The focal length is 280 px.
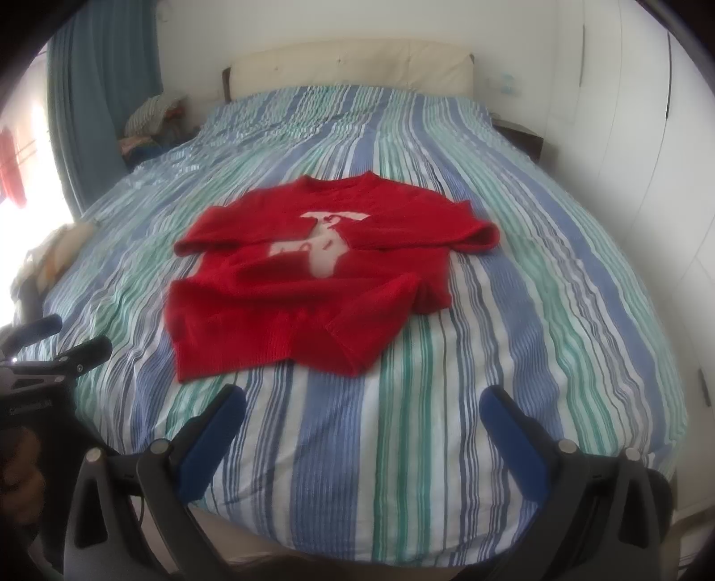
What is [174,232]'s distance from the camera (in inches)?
17.49

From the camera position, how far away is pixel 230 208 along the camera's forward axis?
45.3cm

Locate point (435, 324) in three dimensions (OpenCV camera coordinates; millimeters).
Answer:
(78, 16, 281)

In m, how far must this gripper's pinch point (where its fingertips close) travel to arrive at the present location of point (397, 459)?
0.114

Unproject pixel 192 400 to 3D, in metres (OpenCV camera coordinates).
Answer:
(-0.165, 0.090, 0.224)

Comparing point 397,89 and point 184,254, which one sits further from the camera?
point 397,89

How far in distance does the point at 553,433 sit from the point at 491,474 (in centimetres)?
7.4

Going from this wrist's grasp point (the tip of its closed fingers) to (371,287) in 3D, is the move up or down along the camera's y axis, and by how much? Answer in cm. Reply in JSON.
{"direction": "up", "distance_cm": 5.9}

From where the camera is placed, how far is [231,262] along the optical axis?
363 mm

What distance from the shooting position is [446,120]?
3.448ft

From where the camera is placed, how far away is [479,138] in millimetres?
836

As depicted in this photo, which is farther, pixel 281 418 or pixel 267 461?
pixel 281 418

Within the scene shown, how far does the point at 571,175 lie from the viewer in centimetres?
122.0

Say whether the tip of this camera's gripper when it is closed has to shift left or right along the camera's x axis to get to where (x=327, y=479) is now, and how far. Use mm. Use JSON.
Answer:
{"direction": "left", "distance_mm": 27}

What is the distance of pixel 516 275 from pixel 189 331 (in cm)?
41.6

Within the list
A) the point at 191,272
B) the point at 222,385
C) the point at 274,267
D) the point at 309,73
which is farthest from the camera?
the point at 309,73

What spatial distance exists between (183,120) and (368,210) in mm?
2434

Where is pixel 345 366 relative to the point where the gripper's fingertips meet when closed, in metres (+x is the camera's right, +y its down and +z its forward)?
(-0.015, 0.016, 0.119)

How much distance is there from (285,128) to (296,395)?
49.53 inches

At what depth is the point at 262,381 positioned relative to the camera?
0.244m

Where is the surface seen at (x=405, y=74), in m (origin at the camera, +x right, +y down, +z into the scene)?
(0.279, -1.431, 1.216)

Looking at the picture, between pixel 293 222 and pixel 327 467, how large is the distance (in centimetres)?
36.2

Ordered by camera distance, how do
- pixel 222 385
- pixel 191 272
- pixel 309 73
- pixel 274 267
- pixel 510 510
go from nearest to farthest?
pixel 510 510 < pixel 222 385 < pixel 274 267 < pixel 191 272 < pixel 309 73

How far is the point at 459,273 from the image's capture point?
33.5 cm

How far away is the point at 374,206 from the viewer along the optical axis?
43.9cm

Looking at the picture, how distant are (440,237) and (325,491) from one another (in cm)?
33.9

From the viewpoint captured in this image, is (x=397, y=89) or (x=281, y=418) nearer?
(x=281, y=418)
